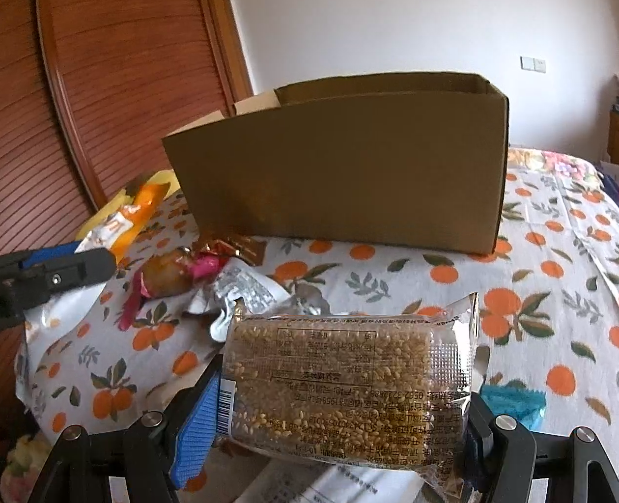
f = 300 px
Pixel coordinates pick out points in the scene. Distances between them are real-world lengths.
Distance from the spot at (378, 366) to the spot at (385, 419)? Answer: 16 millimetres
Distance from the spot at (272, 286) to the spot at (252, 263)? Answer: 50 millimetres
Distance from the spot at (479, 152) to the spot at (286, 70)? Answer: 2145 millimetres
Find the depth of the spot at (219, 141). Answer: 240 millimetres
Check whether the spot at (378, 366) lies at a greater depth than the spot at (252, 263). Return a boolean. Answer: false
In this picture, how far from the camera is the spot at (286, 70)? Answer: 1891 millimetres
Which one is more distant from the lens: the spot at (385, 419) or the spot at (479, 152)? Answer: the spot at (479, 152)
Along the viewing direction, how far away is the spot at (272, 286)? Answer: 222 millimetres
